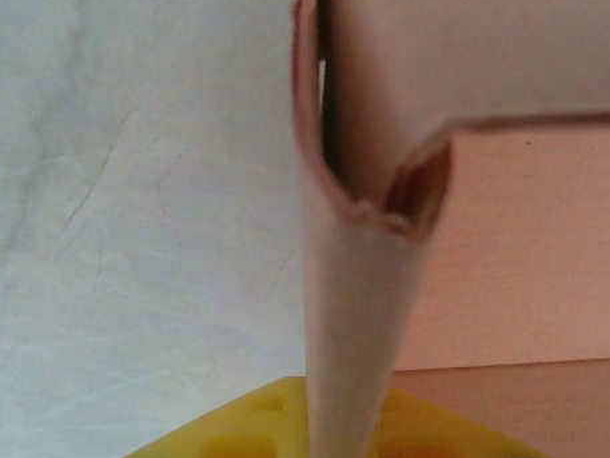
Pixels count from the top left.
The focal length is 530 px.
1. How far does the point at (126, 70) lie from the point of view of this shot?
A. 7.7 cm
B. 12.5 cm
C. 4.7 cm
B
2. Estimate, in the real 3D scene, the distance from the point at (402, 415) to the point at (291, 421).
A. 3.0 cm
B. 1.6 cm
B
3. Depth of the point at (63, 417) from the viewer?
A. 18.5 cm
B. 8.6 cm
A
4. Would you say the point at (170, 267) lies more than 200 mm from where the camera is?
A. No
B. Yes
A
